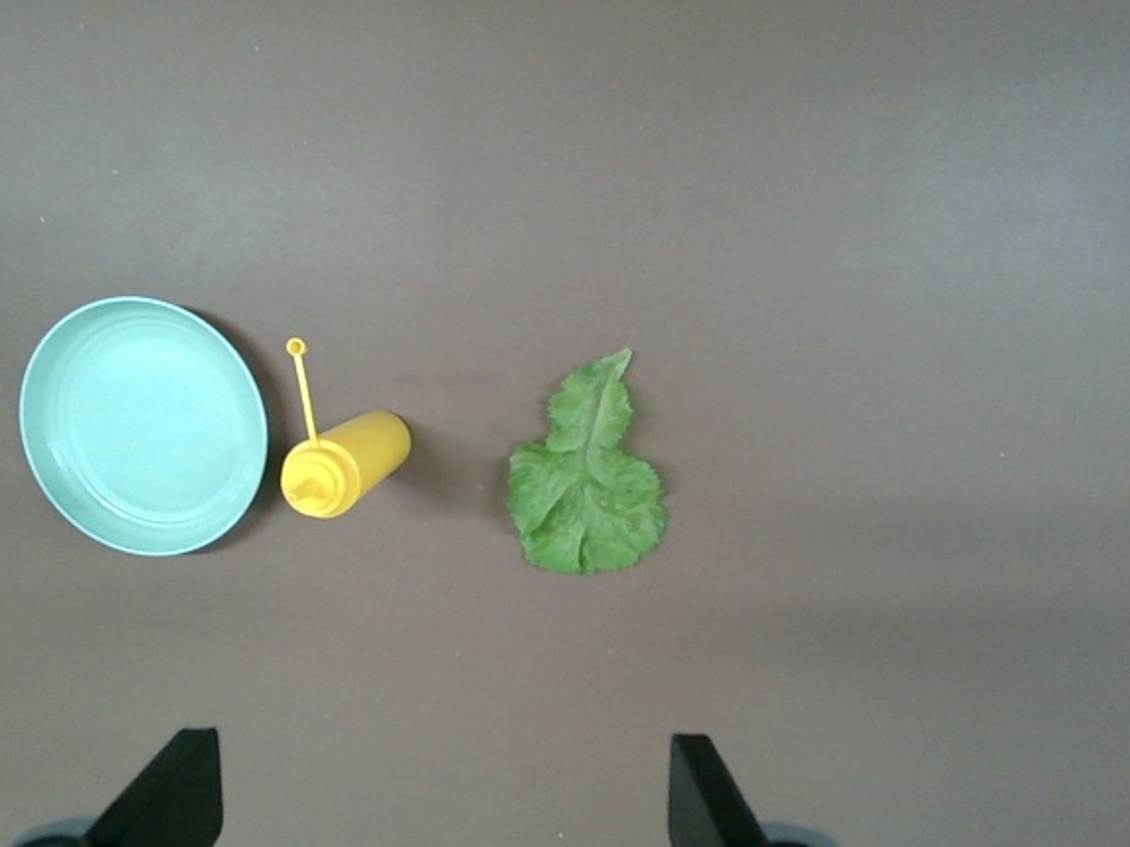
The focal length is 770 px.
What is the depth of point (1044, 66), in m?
0.487
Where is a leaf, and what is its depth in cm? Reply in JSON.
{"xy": [587, 480], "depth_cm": 56.3}
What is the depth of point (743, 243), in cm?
52.8
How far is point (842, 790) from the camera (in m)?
0.601
